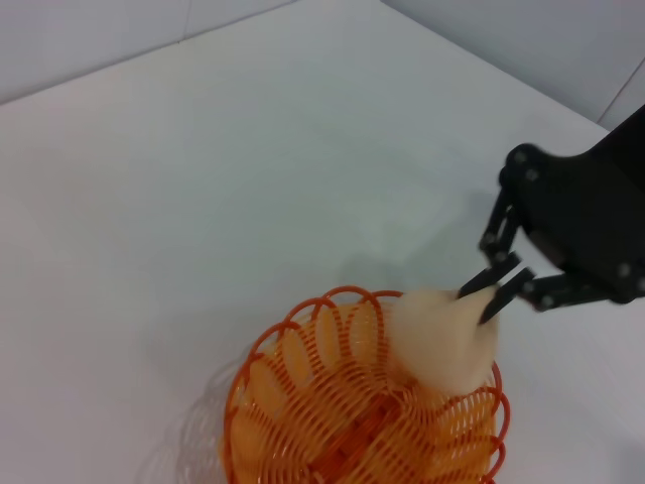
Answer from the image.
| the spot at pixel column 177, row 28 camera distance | 613 millimetres |
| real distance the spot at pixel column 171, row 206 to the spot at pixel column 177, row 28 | 230 millimetres |
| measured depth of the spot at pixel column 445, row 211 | 561 millimetres |
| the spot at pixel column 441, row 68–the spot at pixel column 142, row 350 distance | 531 millimetres |
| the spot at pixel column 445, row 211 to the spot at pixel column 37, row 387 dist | 365 millimetres |
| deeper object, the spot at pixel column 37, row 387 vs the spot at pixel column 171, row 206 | the spot at pixel column 171, row 206 |
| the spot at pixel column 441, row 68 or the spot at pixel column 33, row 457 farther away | the spot at pixel column 441, row 68 |
